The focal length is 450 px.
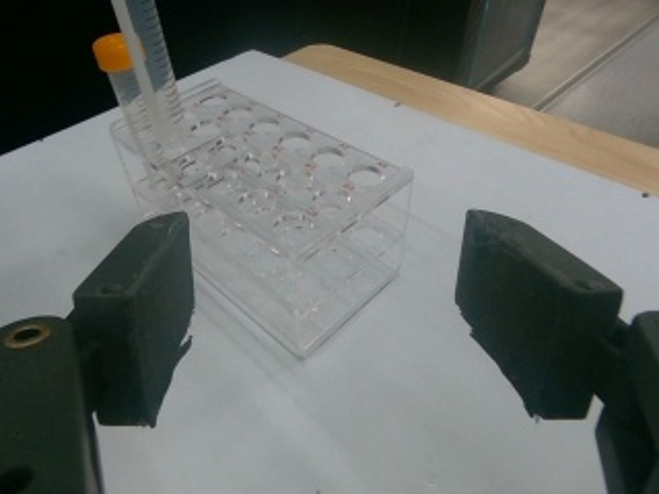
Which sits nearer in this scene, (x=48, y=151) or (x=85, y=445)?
(x=85, y=445)

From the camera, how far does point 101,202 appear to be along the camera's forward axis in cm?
31.2

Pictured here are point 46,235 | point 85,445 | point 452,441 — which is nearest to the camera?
point 85,445

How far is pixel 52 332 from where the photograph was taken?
6.4 cm

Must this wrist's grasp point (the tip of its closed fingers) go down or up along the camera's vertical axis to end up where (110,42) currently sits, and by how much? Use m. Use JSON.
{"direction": "up", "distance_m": 0.105}

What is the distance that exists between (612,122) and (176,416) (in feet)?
6.430

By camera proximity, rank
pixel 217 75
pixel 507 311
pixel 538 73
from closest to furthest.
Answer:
pixel 507 311 → pixel 217 75 → pixel 538 73

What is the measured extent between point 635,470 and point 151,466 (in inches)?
7.11

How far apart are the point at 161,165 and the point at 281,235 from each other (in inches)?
3.39

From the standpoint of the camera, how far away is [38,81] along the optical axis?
0.710 metres

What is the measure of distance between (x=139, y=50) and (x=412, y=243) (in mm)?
183

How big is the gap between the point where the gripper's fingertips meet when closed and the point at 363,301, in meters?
0.138

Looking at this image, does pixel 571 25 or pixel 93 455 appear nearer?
pixel 93 455

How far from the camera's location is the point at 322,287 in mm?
240

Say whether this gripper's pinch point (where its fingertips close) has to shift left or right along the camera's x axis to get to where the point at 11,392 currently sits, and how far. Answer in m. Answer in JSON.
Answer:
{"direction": "left", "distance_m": 0.040}

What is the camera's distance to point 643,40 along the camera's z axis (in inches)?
89.10

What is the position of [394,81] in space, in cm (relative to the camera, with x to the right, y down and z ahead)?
(6.8, -17.7, 48.4)

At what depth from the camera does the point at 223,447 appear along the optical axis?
0.631 ft

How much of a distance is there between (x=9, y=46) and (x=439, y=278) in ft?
2.491

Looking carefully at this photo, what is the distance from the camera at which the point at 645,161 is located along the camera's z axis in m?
0.375

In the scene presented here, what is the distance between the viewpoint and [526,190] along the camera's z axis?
319mm

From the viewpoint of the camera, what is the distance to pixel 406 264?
27.0cm

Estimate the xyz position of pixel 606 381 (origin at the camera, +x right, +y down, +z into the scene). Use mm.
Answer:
(44, 22, 75)

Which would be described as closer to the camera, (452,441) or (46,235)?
(452,441)

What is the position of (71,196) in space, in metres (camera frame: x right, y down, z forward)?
(-0.192, -0.038, 0.318)

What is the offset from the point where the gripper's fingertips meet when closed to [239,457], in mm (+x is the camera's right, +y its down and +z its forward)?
(-38, 84, 76)

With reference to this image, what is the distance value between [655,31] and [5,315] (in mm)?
2962
